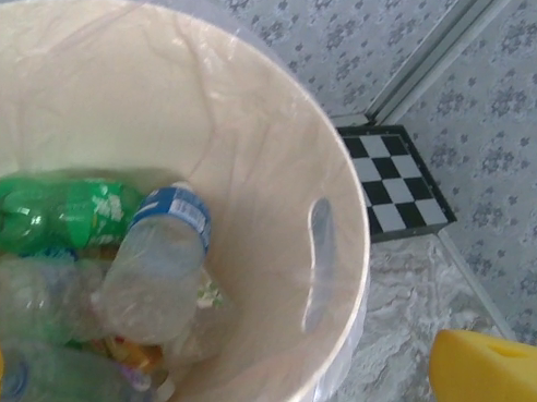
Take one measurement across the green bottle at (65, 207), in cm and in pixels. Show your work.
Physical span ≈ 5.7 cm
Endpoints: (64, 246), (66, 179)
Span in the image = √((66 - 64)² + (246 - 179)²) = 67 px
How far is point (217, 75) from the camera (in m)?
0.303
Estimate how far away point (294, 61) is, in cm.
58.2
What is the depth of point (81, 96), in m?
0.326
